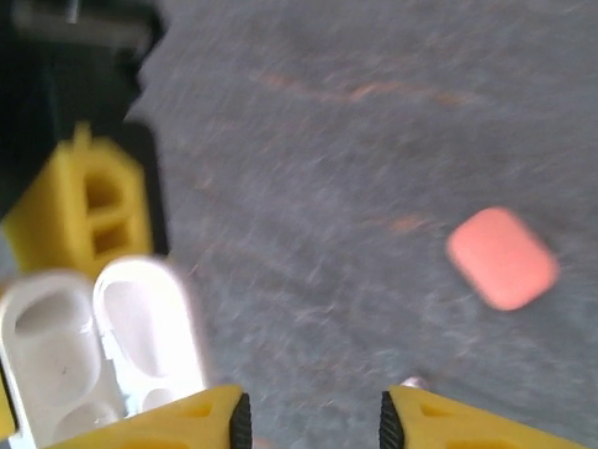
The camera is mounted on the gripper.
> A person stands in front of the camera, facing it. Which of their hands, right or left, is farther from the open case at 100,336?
left
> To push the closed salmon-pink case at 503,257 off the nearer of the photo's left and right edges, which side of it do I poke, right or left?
left
